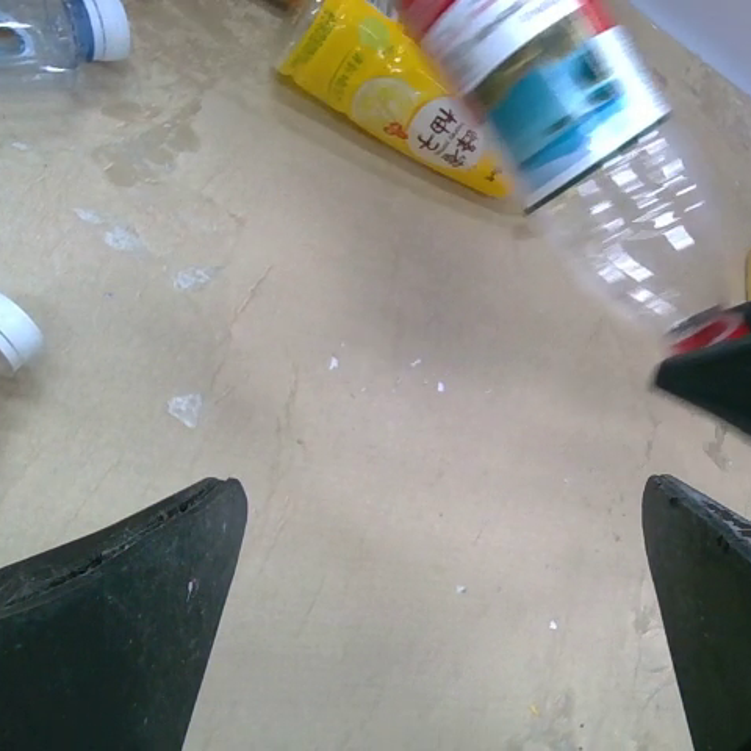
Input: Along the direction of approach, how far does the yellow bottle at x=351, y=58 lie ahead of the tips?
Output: 30.7 cm
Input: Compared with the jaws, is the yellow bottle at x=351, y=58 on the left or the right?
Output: left
